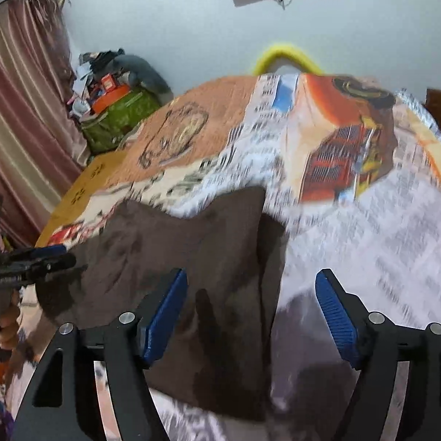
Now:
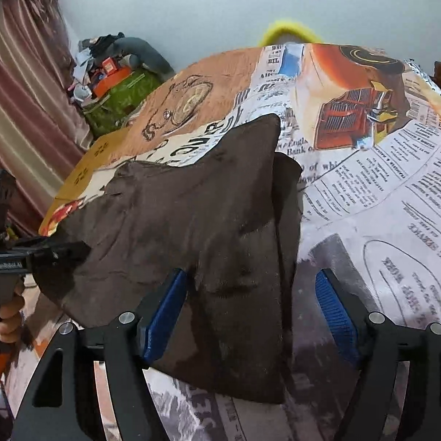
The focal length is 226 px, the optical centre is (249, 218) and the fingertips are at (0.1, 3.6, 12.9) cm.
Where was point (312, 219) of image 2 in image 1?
[291, 275]
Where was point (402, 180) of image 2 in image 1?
[377, 237]
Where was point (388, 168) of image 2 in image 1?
[365, 224]
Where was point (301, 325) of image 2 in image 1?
[278, 363]
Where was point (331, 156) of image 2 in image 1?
[313, 210]
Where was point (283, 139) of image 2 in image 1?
[271, 190]
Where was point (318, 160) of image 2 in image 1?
[301, 213]
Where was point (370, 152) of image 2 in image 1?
[350, 207]
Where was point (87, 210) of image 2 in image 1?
[88, 245]
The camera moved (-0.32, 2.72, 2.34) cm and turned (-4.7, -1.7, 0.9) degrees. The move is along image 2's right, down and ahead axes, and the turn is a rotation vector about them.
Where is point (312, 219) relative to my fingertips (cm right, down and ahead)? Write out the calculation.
Same point in image 1: (291, 275)
Lens distortion: small
Without the rotation = (291, 275) rotated by (4.7, 1.7, -0.9) degrees = (298, 255)
Shift in y = 255 − 219 = 36 px
Pixels from centre = 255 − 218 = 37 px
Depth = (focal length × move down − pixels from centre × move ahead) / shift = (226 × 2.72 − 37 × 2.34) / 36 = (614.72 − 86.58) / 36 = 528.14 / 36 = 14.7 cm
Right of the camera = (x − centre x) × depth / focal length = (312 − 249) × 14.7 / 226 = 4.1 cm
Down from the camera = (y − centre y) × depth / focal length = (219 − 218) × 14.7 / 226 = 0.1 cm
Offset = (right, down, depth) − fingertips = (4.1, 0.1, 14.7) − (0.1, 3.6, 12.9) = (4.0, -3.5, 1.8) cm
Between the fingers? no
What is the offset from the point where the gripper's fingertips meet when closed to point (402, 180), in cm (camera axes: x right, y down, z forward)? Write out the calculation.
Same point in image 1: (377, 237)
Lens distortion: too large to triangulate
Depth ≈ 13.3 cm
Right of the camera ≈ 11.0 cm
Down from the camera ≈ -2.7 cm
Offset = (right, down, depth) − fingertips = (11.0, -2.7, 13.3) − (0.1, 3.6, 12.9) = (10.9, -6.3, 0.4) cm
Between the fingers? no
